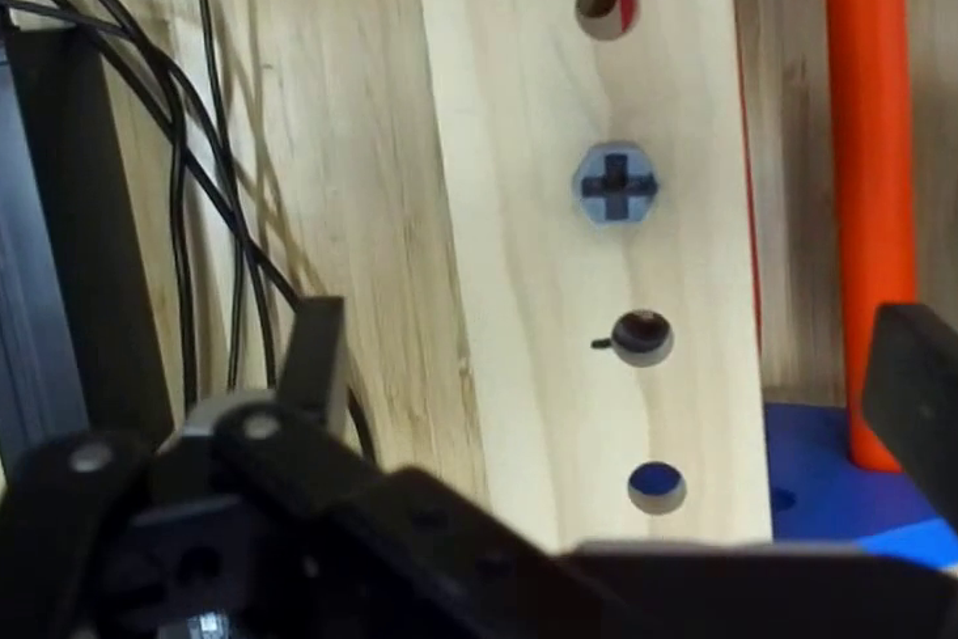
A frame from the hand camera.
**Can you estimate how wide the grey hexagonal-headed bolt at (617, 186) actually is? A rough figure will do.**
19 millimeters

